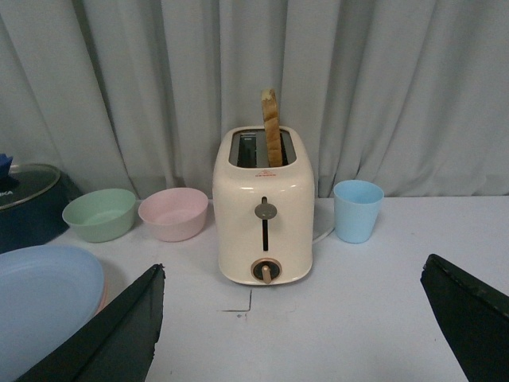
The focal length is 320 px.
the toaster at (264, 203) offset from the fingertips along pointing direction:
0.230 m.
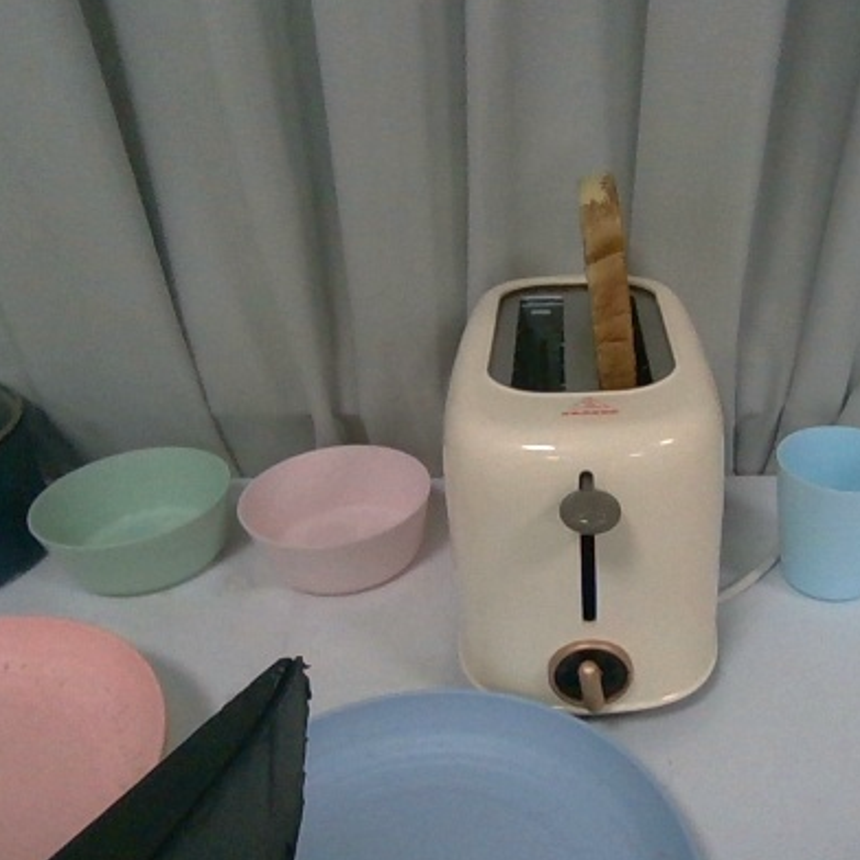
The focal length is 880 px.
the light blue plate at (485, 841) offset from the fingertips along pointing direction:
0.169 m.
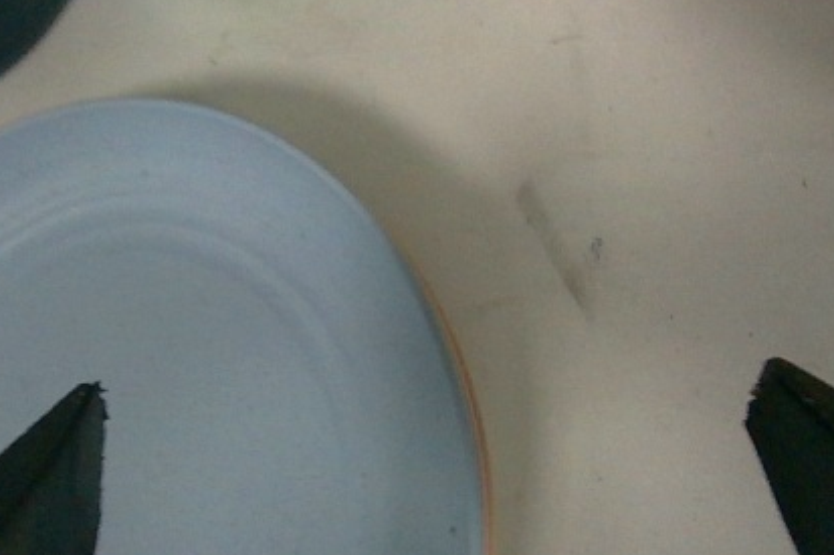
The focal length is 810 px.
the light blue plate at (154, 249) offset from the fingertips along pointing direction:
0.143 m.
